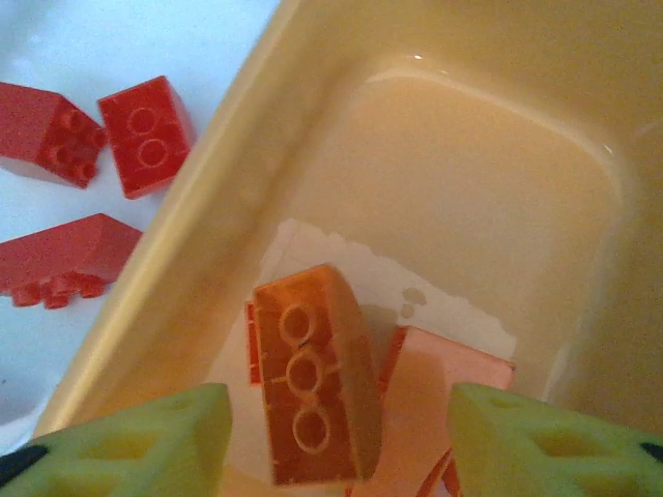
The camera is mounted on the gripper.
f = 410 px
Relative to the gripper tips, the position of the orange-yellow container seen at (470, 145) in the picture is higher.
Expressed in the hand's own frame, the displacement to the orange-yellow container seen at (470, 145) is 6.1 centimeters to the right, 3.5 centimeters up and 11.8 centimeters forward.
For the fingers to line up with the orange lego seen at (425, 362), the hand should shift 2.9 centimeters to the right.
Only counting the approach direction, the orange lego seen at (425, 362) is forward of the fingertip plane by 3.6 centimeters.
